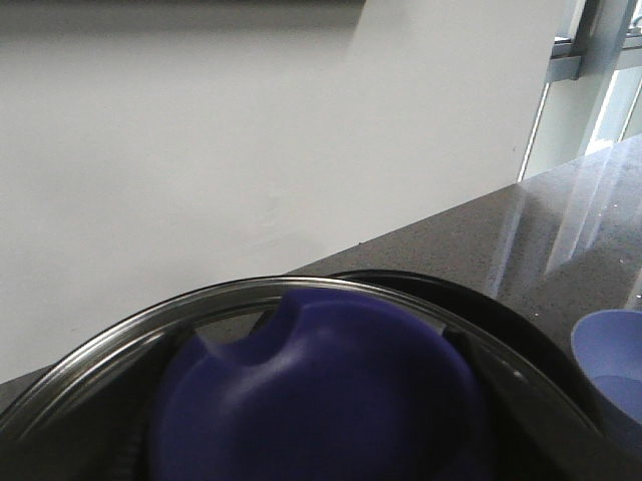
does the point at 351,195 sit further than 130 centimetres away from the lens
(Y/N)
N
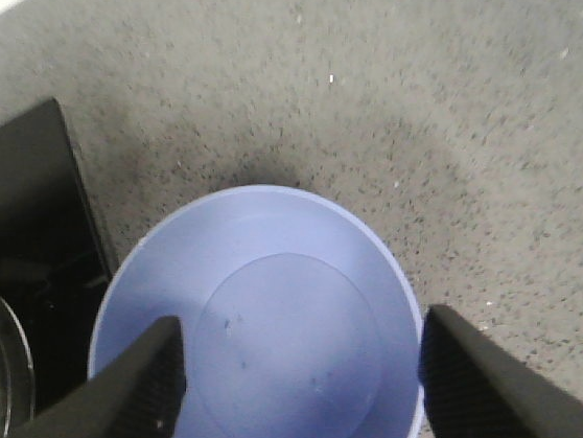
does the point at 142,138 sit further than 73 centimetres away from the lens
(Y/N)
N
